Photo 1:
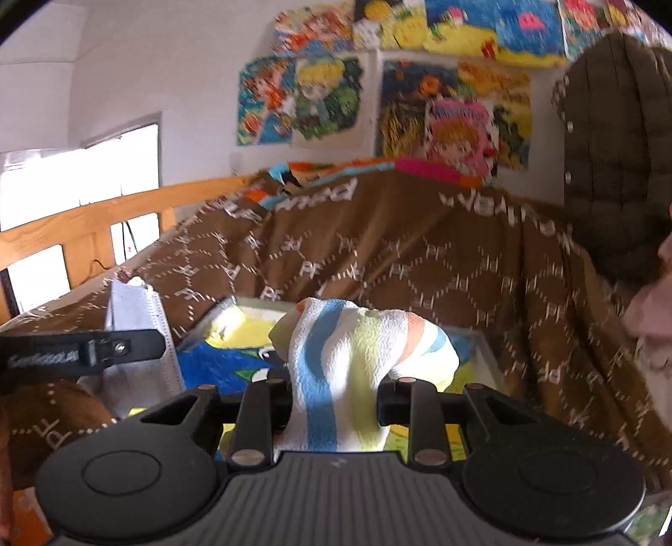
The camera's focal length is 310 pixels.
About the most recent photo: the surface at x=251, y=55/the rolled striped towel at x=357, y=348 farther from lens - the surface at x=251, y=55
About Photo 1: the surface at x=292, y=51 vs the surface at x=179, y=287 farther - the surface at x=292, y=51
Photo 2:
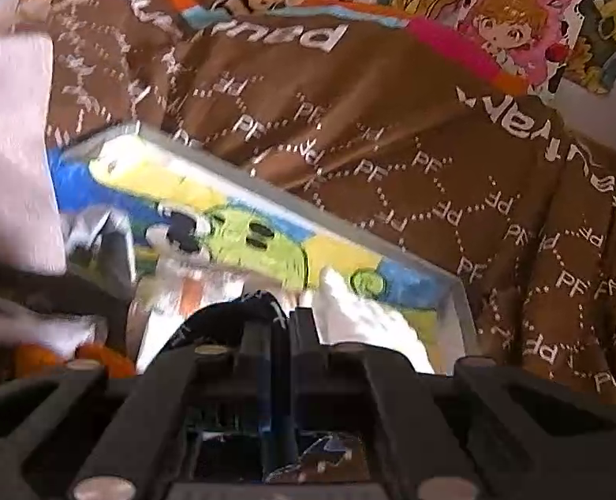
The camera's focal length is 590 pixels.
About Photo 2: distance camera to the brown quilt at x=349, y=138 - 0.653 meters
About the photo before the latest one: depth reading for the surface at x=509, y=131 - 0.813 meters
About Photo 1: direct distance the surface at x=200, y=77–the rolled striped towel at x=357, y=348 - 1.468 meters
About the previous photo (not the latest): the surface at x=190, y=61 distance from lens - 1.006 meters
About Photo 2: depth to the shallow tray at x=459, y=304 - 0.520 meters
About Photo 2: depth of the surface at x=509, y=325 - 0.512 meters
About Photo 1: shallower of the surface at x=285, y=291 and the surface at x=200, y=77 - the surface at x=285, y=291
